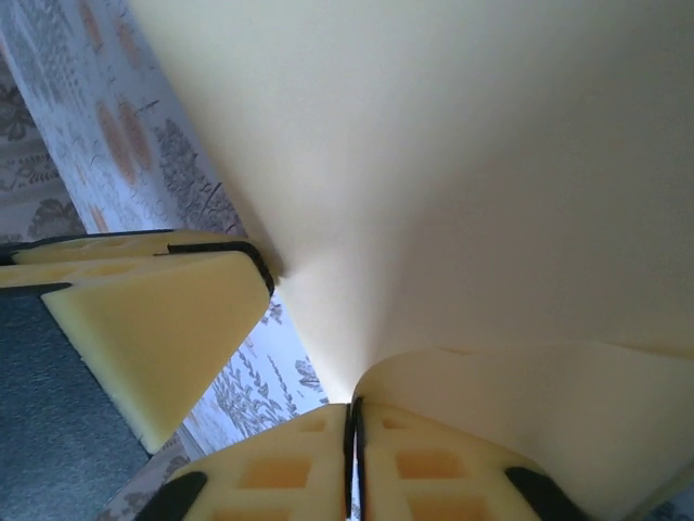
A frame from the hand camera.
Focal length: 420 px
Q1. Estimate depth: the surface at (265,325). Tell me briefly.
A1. The surface at (265,325) sits 0.135m from the camera.

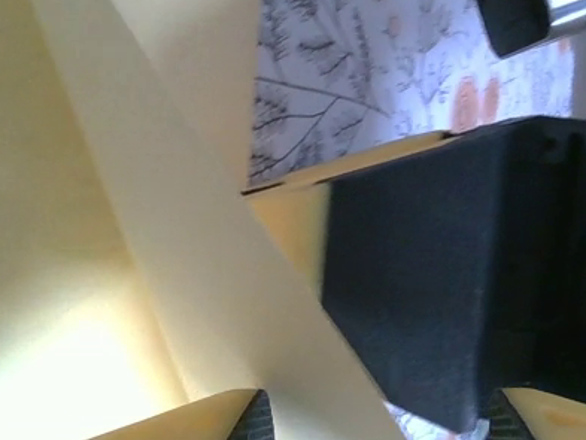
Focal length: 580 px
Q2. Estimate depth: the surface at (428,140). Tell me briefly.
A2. The surface at (428,140) sits 0.137m from the camera.

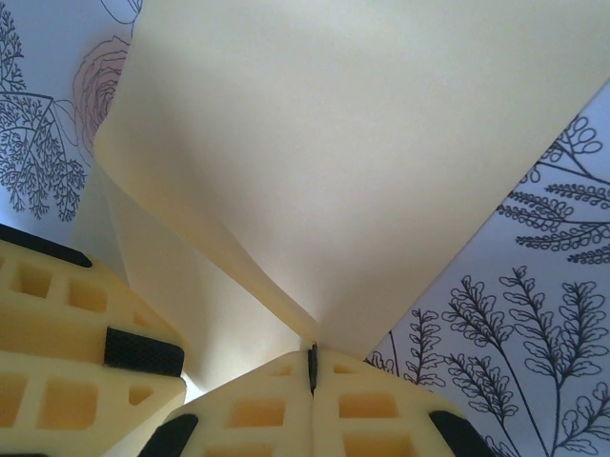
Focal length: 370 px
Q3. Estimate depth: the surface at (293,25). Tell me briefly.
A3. The surface at (293,25) sits 0.082m from the camera.

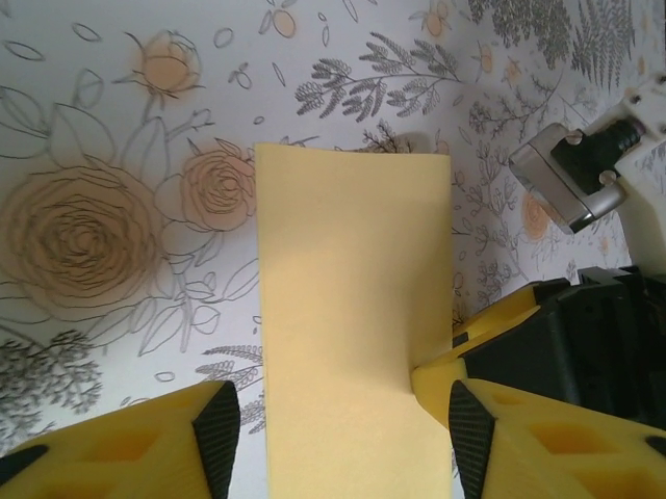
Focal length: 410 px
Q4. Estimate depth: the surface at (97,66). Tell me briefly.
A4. The surface at (97,66) sits 0.108m from the camera.

